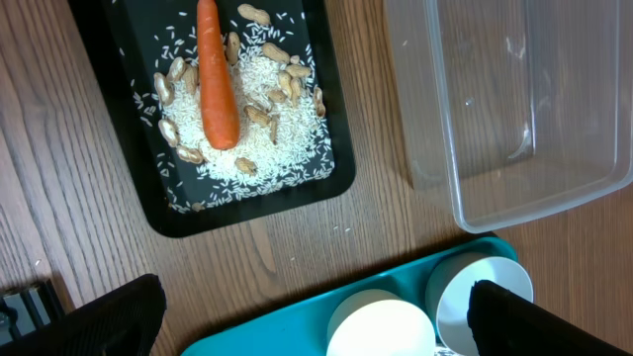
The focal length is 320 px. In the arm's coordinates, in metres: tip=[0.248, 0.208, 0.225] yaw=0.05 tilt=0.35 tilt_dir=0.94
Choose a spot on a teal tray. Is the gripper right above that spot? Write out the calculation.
Teal tray: pixel (287, 332)
Going straight down, the gripper lands at: (264, 171)
Offset right in the image ≈ 0.020 m
Offset up in the image ≈ -0.181 m
Image right, in the arm's axes = (cos(yaw), sin(yaw)) = (cos(0.05), sin(0.05)) = (0.999, 0.050)
Image up, in the arm's axes = (-sin(yaw), cos(yaw)) = (-0.050, 0.999)
Move = offset right × image right + offset up × image up = 0.020 × (0.999, 0.050) + (-0.181) × (-0.050, 0.999) = (0.029, -0.180) m
Target = tip + move = (0.248, 0.208) + (0.029, -0.180) = (0.277, 0.028) m
Length of the move = √(0.029² + (-0.180)²) = 0.182 m
Lined up (within 0.02 m)? 0.182 ≥ 0.02, so no
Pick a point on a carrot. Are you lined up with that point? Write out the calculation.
Carrot: pixel (221, 114)
Going straight down, the gripper lands at: (264, 171)
Offset right in the image ≈ -0.036 m
Offset up in the image ≈ 0.054 m
Image right, in the arm's axes = (cos(yaw), sin(yaw)) = (cos(0.05), sin(0.05)) = (0.999, 0.050)
Image up, in the arm's axes = (-sin(yaw), cos(yaw)) = (-0.050, 0.999)
Move = offset right × image right + offset up × image up = -0.036 × (0.999, 0.050) + 0.054 × (-0.050, 0.999) = (-0.039, 0.052) m
Target = tip + move = (0.248, 0.208) + (-0.039, 0.052) = (0.209, 0.260) m
Length of the move = √((-0.039)² + 0.052²) = 0.065 m
Lined up (within 0.02 m)? 0.065 ≥ 0.02, so no
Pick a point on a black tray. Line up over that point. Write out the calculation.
Black tray: pixel (174, 223)
Going straight down, the gripper lands at: (264, 171)
Offset right in the image ≈ -0.084 m
Offset up in the image ≈ -0.046 m
Image right, in the arm's axes = (cos(yaw), sin(yaw)) = (cos(0.05), sin(0.05)) = (0.999, 0.050)
Image up, in the arm's axes = (-sin(yaw), cos(yaw)) = (-0.050, 0.999)
Move = offset right × image right + offset up × image up = -0.084 × (0.999, 0.050) + (-0.046) × (-0.050, 0.999) = (-0.082, -0.050) m
Target = tip + move = (0.248, 0.208) + (-0.082, -0.050) = (0.166, 0.158) m
Length of the move = √((-0.082)² + (-0.050)²) = 0.096 m
Lined up before the move (within 0.02 m)? 0.096 ≥ 0.02, so no
